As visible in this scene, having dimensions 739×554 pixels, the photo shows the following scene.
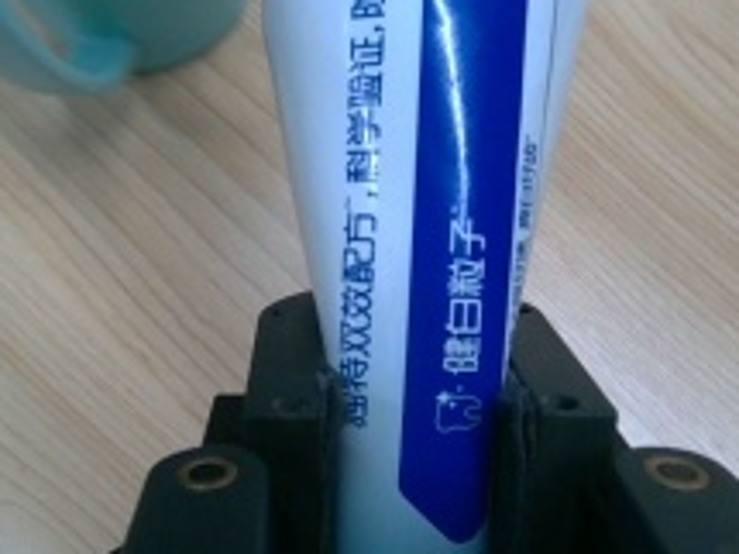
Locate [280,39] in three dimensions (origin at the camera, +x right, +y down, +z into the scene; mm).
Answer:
(-9, -24, 78)

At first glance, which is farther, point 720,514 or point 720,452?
point 720,452

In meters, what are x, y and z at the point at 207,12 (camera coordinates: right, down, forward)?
(-0.046, -0.075, 0.213)

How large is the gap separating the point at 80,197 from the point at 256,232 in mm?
54

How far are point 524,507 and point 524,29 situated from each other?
47 mm

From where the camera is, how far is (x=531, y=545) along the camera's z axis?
0.08 metres

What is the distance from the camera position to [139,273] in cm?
21.0

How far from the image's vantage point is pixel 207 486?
68mm

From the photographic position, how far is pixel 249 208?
0.704ft

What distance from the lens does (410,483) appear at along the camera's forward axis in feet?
0.26

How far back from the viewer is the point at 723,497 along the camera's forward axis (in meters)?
0.07

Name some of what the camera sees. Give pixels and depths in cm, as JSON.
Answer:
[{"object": "white-and-blue toothpaste tube", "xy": [427, 187], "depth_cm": 7.5}]

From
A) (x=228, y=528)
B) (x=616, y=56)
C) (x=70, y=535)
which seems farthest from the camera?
(x=616, y=56)

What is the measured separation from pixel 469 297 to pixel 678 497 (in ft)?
0.09

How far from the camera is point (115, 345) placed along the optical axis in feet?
0.67

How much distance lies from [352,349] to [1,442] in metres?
0.16

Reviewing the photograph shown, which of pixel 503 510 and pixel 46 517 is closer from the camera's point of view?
pixel 503 510

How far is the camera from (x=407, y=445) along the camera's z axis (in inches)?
3.14
